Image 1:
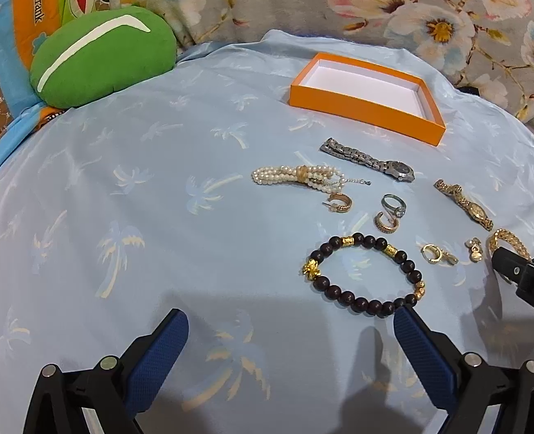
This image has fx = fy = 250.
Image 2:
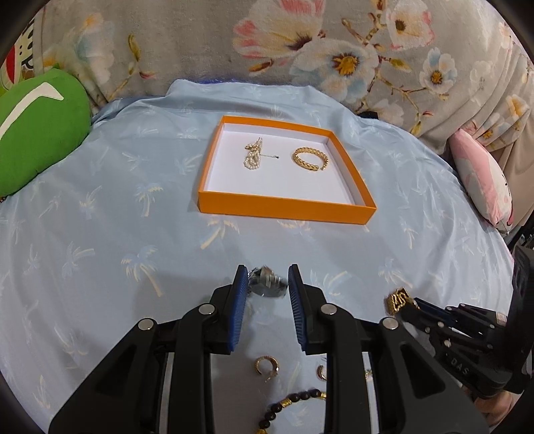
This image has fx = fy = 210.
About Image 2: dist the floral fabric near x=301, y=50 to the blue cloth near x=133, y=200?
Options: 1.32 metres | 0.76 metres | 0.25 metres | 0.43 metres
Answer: 0.43 metres
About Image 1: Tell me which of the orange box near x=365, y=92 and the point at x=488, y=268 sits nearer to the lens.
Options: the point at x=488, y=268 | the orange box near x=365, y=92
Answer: the point at x=488, y=268
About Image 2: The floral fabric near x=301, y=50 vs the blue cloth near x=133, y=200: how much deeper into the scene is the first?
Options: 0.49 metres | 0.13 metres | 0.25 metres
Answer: 0.13 metres
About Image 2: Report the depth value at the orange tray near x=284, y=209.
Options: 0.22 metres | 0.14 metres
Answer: 0.22 metres
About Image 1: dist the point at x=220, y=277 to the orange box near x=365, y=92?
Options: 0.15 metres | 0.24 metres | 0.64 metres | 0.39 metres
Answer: 0.39 metres
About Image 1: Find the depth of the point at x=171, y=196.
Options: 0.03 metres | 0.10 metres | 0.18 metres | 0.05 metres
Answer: 0.18 metres
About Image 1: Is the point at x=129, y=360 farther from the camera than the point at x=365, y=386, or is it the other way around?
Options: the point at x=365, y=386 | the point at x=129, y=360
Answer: the point at x=365, y=386
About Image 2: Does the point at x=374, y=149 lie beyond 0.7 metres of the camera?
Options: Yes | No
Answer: No
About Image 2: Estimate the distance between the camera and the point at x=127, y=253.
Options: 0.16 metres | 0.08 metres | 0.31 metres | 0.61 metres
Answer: 0.16 metres
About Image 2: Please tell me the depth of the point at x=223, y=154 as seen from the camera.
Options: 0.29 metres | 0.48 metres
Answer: 0.29 metres
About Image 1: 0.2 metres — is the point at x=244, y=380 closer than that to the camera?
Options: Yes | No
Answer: Yes
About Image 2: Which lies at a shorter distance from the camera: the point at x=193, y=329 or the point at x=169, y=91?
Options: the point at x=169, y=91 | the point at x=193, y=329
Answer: the point at x=193, y=329
